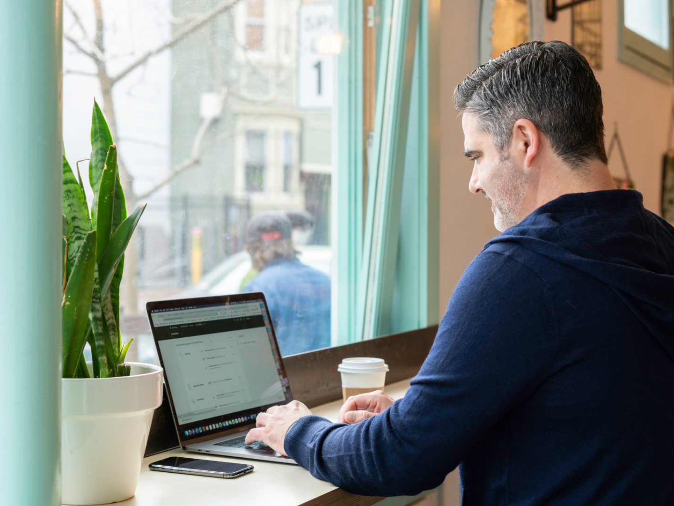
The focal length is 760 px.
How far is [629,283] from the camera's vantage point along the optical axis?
929 mm

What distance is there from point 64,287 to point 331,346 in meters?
1.06

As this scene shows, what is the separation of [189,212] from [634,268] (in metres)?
1.05

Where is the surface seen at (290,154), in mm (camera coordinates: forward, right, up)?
(1983, -119, 254)

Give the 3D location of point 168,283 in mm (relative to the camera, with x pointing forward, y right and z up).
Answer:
(1663, -362, -65)

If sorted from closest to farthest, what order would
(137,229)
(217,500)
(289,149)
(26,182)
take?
(26,182), (217,500), (137,229), (289,149)

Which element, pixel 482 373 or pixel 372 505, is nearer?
pixel 482 373

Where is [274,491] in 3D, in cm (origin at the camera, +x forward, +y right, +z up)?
(109, -9, -34)

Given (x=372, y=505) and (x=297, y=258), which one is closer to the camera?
(x=372, y=505)

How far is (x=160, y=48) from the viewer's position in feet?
5.36

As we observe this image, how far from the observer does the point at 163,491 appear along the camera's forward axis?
1101 mm

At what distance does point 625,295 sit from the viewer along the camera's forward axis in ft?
3.08

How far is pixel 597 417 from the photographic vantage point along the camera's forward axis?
94cm

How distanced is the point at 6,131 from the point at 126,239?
0.26m

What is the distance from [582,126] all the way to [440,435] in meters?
0.47

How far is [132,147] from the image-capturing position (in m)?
1.58

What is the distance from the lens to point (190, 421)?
134cm

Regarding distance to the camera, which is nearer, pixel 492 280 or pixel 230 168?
pixel 492 280

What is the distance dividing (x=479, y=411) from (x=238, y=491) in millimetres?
382

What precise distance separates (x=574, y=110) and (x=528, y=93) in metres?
0.07

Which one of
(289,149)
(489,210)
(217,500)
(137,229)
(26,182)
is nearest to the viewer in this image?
(26,182)

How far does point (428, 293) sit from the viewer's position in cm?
217

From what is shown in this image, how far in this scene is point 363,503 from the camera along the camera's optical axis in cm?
116
